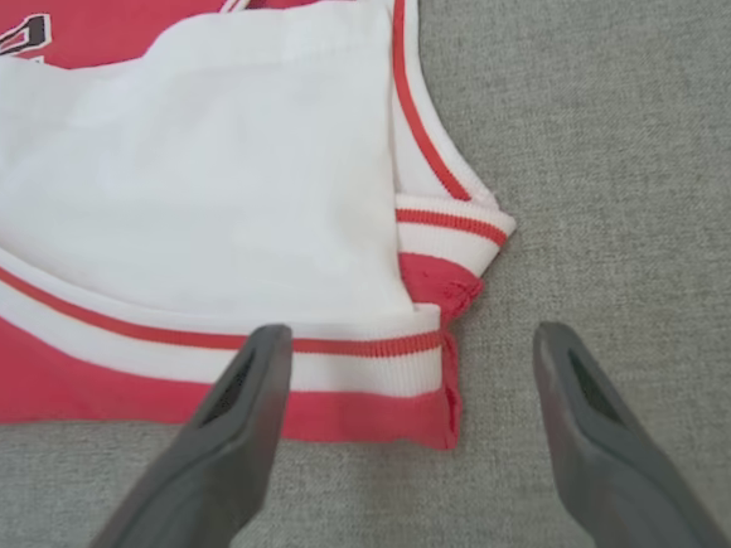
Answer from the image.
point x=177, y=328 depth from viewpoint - 140 mm
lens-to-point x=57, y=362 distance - 153 mm
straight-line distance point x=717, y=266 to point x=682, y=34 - 68 mm
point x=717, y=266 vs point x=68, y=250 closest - point x=717, y=266
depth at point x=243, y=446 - 84 mm
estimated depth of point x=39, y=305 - 157 mm
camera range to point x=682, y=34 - 155 mm
